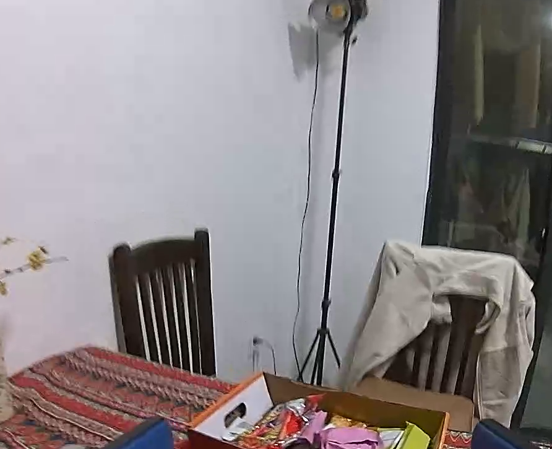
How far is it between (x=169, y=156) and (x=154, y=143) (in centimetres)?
7.3

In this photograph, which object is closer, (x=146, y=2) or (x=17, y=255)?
(x=17, y=255)

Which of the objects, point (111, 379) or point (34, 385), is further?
point (111, 379)

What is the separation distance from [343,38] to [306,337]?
1355 millimetres

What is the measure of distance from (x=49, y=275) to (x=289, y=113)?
1.23 m

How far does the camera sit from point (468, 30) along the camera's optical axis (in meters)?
1.91

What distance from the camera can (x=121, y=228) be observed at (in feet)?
3.64

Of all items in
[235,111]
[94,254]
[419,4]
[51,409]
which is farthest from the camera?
[419,4]

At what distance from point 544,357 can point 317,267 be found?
117.3 cm

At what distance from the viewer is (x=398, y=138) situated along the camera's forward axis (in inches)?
75.32

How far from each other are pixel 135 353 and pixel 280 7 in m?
1.43

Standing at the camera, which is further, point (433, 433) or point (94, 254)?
point (94, 254)

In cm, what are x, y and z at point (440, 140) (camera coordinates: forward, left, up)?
(194.5, -71.6, 39.6)

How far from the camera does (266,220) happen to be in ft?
5.83

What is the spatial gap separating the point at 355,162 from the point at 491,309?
3.092ft

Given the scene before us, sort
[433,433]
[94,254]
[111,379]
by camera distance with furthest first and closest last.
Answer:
[94,254]
[111,379]
[433,433]

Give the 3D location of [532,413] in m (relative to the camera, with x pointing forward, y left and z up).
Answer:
(1.862, -1.258, -0.888)

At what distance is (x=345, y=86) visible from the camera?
191.0 cm

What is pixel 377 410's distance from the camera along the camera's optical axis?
0.67 m

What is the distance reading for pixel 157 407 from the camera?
2.435 feet

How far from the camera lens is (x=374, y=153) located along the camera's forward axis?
1.94 meters

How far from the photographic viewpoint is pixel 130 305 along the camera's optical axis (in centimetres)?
109.0

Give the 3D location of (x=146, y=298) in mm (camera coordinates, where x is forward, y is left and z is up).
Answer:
(1164, 342, -183)
